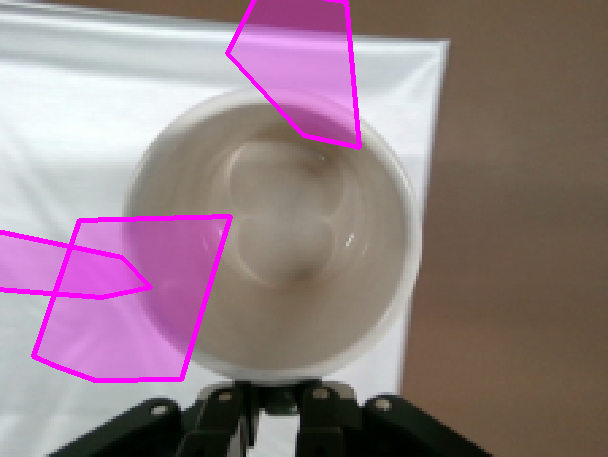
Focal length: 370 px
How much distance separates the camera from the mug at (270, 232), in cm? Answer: Approximately 19.5 cm.
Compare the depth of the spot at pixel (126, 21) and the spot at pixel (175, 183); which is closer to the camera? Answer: Should be the spot at pixel (175, 183).
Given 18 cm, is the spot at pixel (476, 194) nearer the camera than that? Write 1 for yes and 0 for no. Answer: 0
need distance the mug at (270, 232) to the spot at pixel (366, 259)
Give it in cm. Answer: Roughly 5.4 cm.
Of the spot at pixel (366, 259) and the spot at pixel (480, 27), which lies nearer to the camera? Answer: The spot at pixel (366, 259) sits closer.
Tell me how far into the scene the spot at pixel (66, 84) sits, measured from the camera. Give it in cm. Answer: That's 27.4 cm.
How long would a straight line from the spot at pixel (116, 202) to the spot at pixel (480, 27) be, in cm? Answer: Straight line: 30.5 cm.
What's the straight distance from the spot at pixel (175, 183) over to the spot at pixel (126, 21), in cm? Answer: Just about 18.8 cm.
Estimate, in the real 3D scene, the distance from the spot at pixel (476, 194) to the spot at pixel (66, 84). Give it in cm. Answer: Best guess: 32.4 cm.
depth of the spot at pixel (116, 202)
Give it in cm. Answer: Roughly 28.9 cm from the viewpoint.
